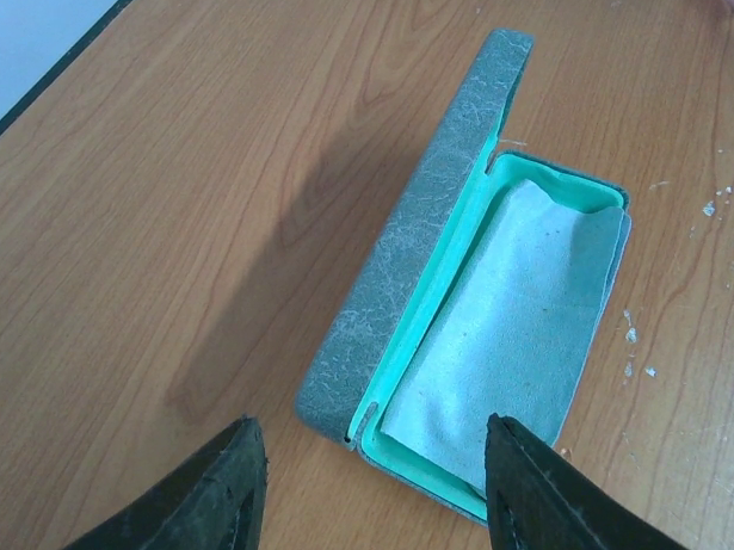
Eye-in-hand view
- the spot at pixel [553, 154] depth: 9.8 inches
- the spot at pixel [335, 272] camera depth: 9.0 inches
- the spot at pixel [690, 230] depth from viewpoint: 8.8 inches
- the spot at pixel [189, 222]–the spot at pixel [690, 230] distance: 9.9 inches
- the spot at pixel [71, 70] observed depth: 11.7 inches
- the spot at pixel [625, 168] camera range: 9.5 inches
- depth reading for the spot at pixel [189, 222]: 9.7 inches
